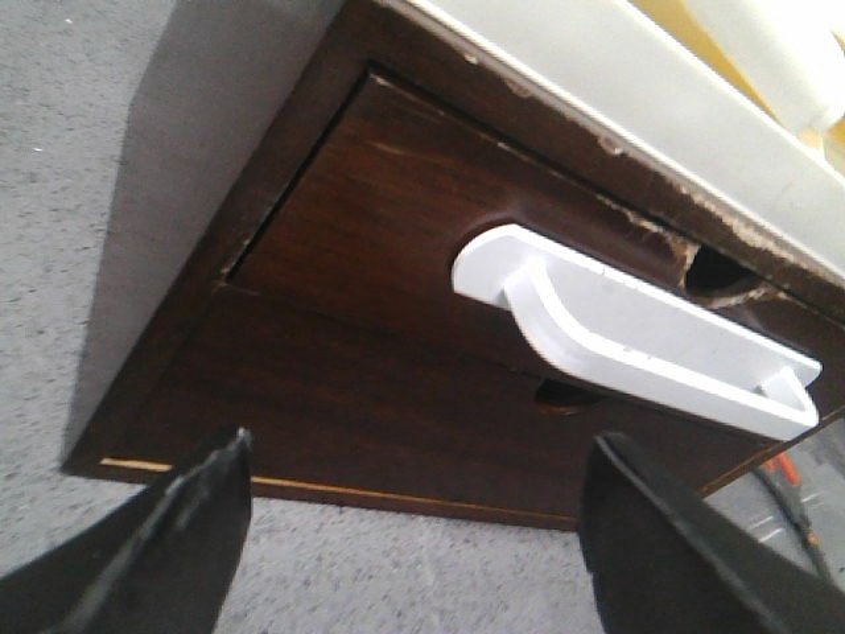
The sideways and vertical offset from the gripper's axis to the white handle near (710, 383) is 0.107 meters right and 0.044 meters down.
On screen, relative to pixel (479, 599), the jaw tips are higher.
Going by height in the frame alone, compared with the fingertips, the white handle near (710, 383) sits higher.
